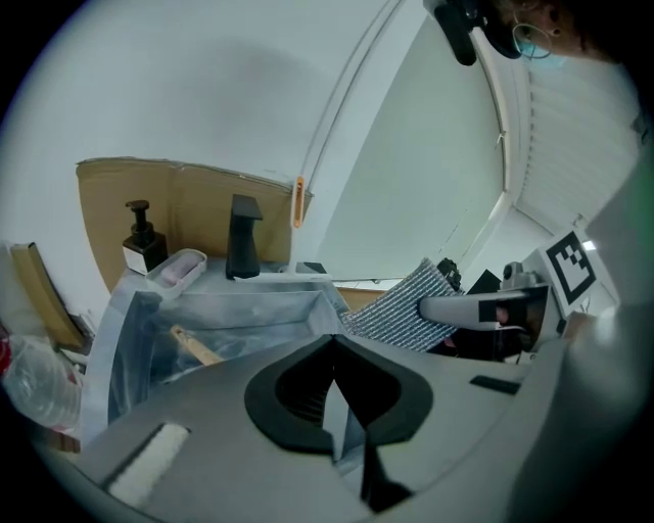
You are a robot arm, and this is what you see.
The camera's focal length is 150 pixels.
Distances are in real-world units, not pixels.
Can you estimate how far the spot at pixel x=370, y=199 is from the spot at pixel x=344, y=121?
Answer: around 44.5 cm
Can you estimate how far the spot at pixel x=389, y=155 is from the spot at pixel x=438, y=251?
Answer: around 145.0 cm
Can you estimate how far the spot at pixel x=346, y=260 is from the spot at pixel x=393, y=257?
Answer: around 46.2 cm
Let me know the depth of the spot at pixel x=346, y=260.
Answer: around 90.0 cm
